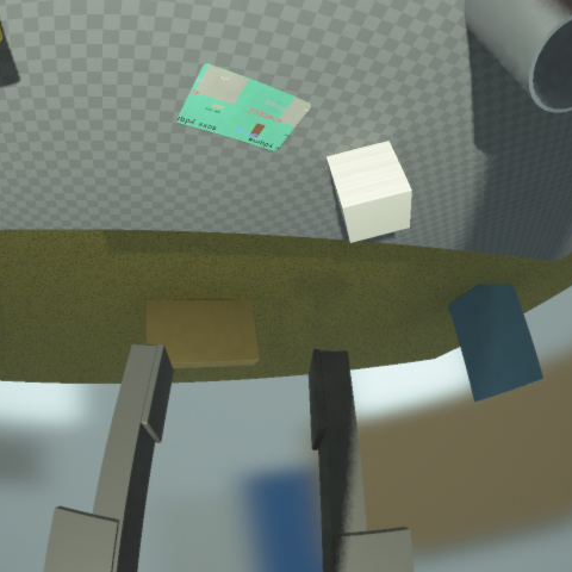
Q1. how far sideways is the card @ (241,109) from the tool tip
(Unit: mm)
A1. left 14 millimetres

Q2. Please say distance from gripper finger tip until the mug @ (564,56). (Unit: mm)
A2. 285 millimetres

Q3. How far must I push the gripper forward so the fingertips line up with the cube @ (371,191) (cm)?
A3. 18.0 centimetres

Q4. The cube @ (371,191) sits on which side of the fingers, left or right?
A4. right

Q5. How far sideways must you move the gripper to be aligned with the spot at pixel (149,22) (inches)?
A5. left 2.5 inches

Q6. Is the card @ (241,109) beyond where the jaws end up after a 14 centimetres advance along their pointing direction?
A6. yes

